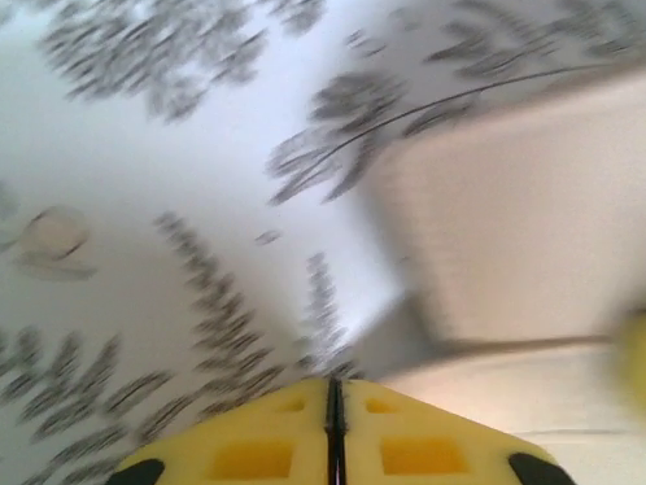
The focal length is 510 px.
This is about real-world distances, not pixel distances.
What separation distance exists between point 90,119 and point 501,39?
0.083m

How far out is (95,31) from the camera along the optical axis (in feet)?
0.242

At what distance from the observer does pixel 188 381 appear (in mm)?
89

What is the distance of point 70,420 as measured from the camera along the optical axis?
0.269 feet

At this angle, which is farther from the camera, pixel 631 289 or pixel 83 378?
pixel 631 289

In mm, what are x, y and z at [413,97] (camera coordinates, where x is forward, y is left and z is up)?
(98, -18, 29)

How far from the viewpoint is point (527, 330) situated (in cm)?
11.1

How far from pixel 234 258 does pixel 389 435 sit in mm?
39

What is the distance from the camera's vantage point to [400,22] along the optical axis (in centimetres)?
9.4

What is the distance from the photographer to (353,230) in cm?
9.7

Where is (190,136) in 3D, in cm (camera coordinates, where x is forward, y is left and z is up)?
(8.2, 2.2, 1.7)

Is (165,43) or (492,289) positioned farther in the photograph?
(492,289)

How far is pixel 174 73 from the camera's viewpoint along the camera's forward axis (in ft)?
0.260

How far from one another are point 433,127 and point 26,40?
7.2 centimetres

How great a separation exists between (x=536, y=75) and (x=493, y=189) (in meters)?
0.029

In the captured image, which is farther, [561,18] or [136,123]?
[561,18]

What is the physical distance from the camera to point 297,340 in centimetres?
9.7
